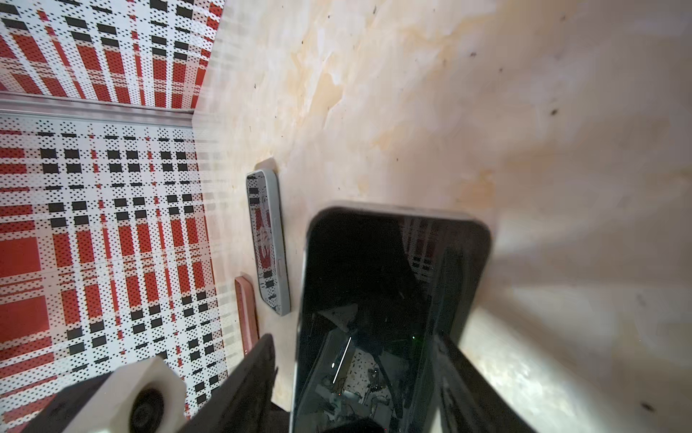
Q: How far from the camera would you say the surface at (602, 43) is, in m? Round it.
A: 0.07m.
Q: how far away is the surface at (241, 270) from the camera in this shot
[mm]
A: 410mm.
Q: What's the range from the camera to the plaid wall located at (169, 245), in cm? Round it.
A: 64cm.
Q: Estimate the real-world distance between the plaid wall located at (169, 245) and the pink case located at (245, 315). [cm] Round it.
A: 41cm.
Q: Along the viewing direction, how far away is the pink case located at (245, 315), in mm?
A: 382mm.
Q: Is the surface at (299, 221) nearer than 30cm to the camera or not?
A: Yes.
